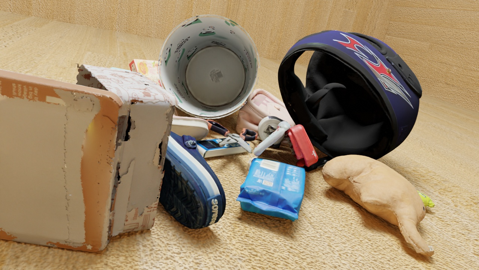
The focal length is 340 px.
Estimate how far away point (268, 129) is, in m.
0.777
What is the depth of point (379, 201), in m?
0.534
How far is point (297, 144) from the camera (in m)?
0.624
